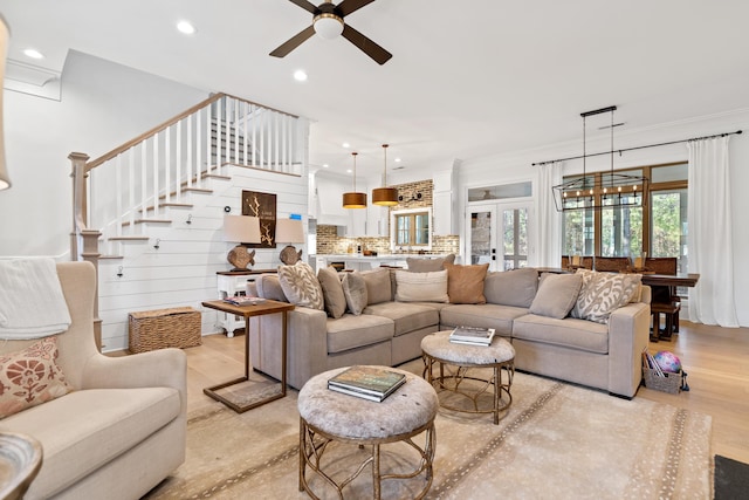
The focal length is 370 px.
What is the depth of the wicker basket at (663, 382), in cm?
282.0
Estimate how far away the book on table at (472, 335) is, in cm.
254.7
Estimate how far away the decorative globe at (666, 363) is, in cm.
287.9
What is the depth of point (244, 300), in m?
2.850
